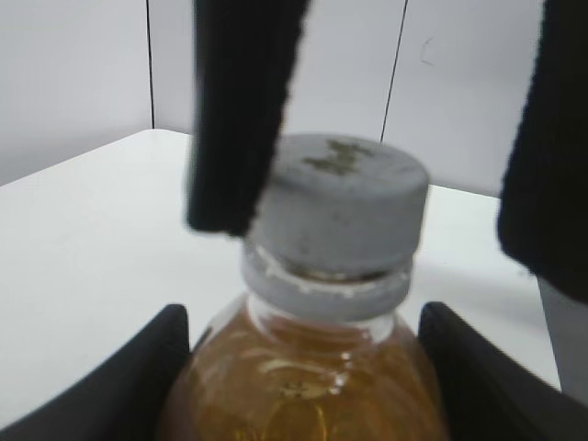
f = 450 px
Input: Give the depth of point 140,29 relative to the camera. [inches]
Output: 26.8 in.
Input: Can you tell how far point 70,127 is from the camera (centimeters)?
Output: 62.5 cm.
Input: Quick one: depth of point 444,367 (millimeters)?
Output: 101 mm.
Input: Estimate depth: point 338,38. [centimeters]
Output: 60.9 cm.
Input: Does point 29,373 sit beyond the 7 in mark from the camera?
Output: Yes.
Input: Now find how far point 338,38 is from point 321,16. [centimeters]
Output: 3.7 cm.
